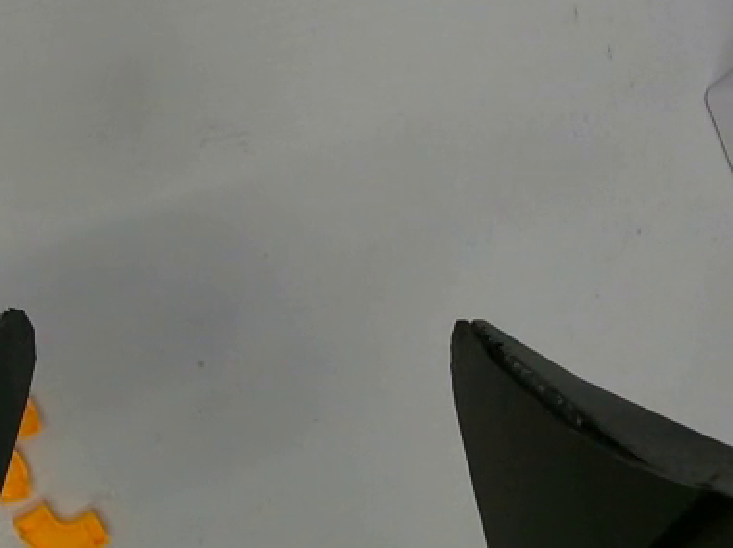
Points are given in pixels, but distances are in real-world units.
Between pixel column 197, row 112 and pixel column 156, row 264, the distance is 7.8cm.
From where the picture was taken, pixel column 603, row 422 is about 9.8cm away.
The camera is separated from pixel column 156, row 264 by 35.6cm.
Depth comparison of pixel column 453, row 43 and pixel column 197, row 112: the farther is pixel column 453, row 43.
Out of pixel column 683, row 60 and pixel column 229, row 431, the one further from the camera is pixel column 683, row 60.
Pixel column 245, row 516 sits 38.4cm from the camera.
Straight-line distance, pixel column 229, row 431 to pixel column 245, row 516: 4.5cm.
